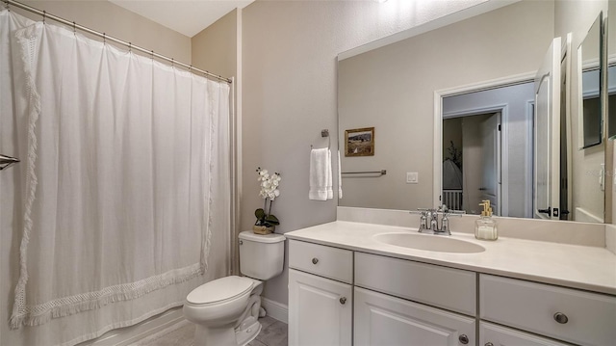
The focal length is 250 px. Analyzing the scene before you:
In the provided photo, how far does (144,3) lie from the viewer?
2195 millimetres

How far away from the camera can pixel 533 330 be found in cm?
75

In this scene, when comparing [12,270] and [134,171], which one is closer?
[12,270]

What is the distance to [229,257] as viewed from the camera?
88.6 inches

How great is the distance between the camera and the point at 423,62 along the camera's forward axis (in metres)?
1.42

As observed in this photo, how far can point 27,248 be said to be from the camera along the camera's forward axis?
129 cm

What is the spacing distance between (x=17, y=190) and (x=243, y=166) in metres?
1.38

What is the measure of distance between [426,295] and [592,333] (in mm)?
416

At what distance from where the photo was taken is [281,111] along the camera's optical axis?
203cm

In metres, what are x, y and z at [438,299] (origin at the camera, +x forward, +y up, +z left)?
(0.90, -0.46, -0.47)

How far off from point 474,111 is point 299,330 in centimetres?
145

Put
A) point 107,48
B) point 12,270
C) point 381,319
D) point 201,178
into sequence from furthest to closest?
point 201,178 > point 107,48 > point 12,270 > point 381,319

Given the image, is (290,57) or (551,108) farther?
(290,57)

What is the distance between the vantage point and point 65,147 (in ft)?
4.62

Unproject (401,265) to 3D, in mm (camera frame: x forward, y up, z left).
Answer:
(977, -364, -370)

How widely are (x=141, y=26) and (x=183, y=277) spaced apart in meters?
2.34

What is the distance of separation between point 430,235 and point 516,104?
29.6 inches

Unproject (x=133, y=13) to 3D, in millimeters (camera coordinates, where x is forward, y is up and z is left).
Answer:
(2309, 1489, 1628)

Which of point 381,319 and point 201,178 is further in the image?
point 201,178

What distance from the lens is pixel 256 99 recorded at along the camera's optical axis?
221cm

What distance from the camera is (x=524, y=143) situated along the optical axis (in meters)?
1.17

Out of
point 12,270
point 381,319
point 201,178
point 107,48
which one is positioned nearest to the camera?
point 381,319
